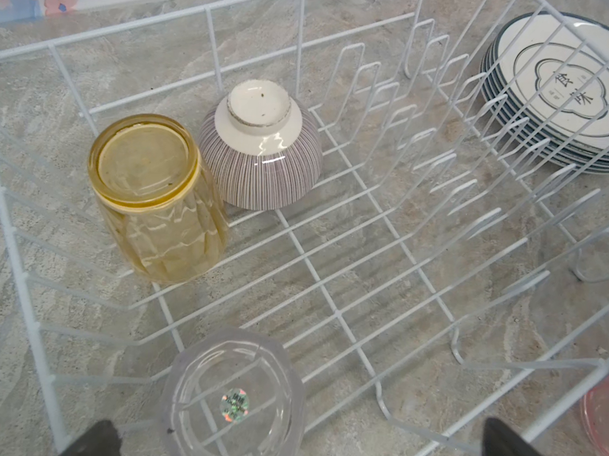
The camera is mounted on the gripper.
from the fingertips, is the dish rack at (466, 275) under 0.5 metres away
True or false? True
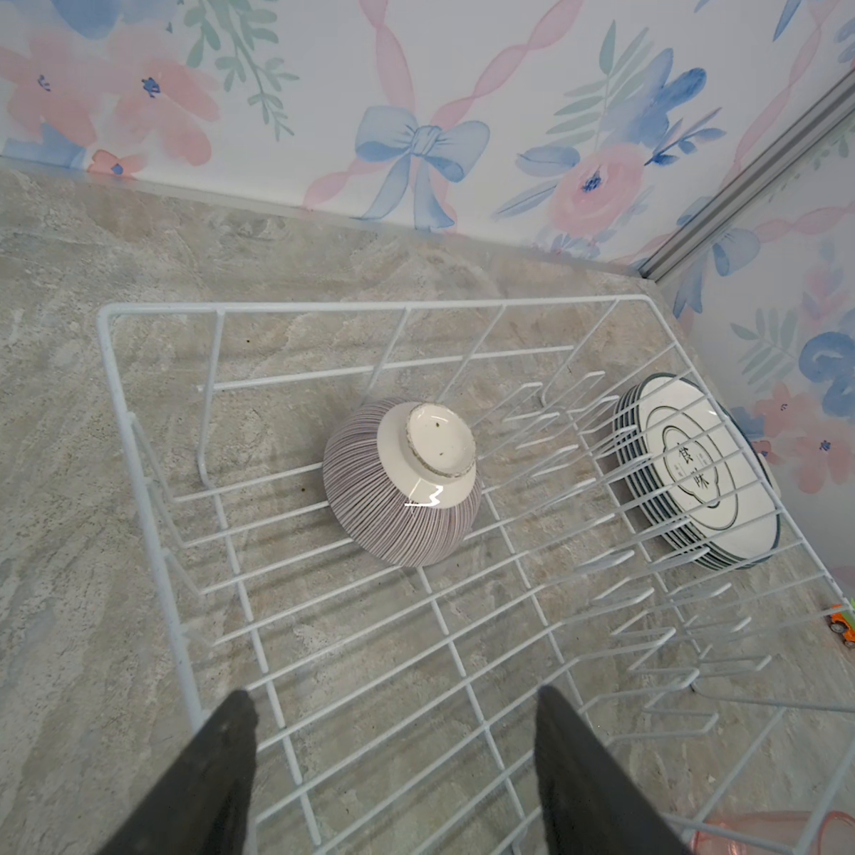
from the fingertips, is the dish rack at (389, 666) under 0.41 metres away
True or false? True
